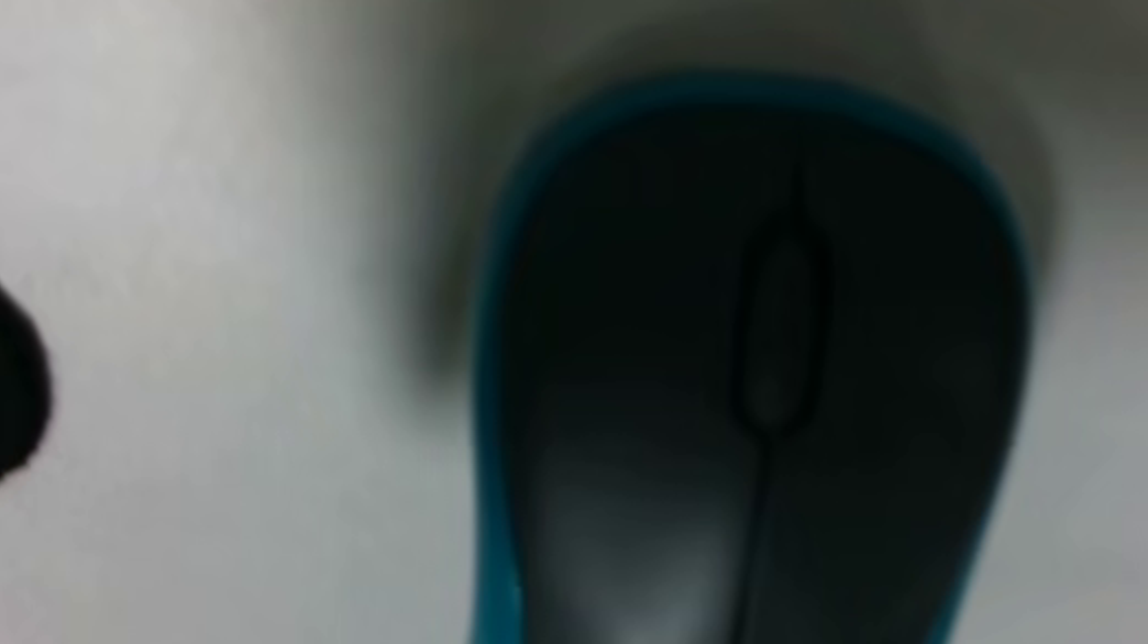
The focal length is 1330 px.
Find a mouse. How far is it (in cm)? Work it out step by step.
Pixel: (755, 311)
Opposite edges: (475, 452), (1000, 472)
Apparent size = sqrt((1000 - 475)^2 + (472 - 452)^2) = 525 px
True size: about 5.4 cm
Distance = focal length * true size / apparent size = 1330 * 5.4 / 525 = 13.7 cm
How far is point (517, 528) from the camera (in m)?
0.133
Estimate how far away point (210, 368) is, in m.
0.154
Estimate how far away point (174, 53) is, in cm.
13.5
